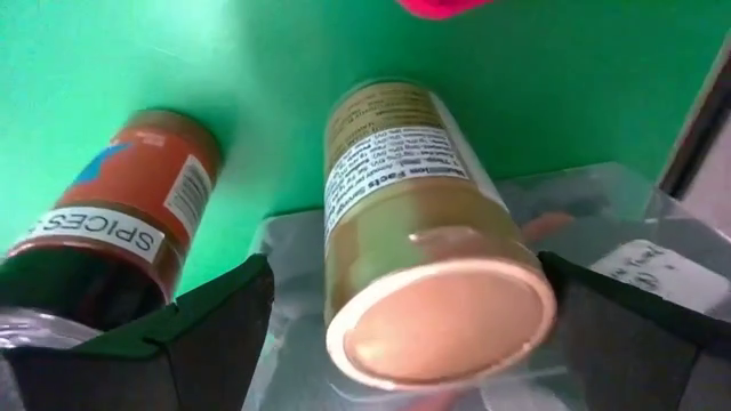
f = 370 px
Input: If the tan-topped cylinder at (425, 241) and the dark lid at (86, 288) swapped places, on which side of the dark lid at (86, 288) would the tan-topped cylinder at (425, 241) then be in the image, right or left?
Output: Left.
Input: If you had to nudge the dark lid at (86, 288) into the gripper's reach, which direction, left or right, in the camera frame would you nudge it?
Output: Right.
